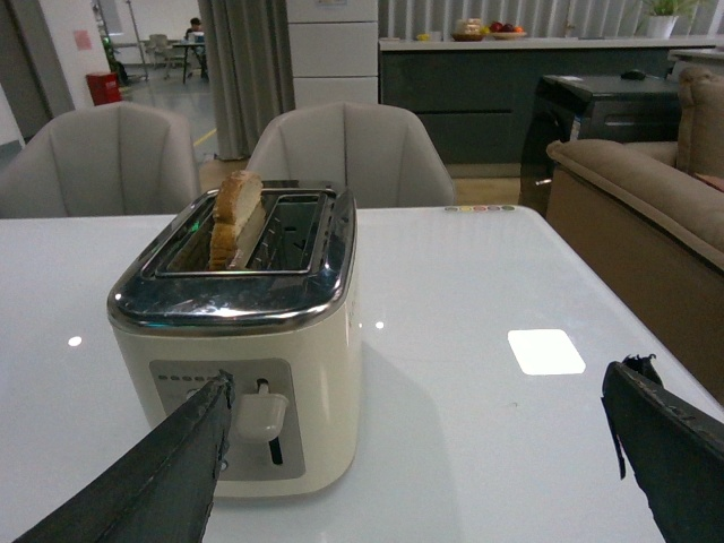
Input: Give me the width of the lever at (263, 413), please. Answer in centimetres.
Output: 2.7 cm
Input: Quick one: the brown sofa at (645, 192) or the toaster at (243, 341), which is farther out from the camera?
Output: the brown sofa
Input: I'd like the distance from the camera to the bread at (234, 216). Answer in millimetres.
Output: 328 mm
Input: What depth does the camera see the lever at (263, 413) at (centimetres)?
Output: 25.3 cm
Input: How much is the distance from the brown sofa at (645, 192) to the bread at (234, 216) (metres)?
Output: 1.195 m
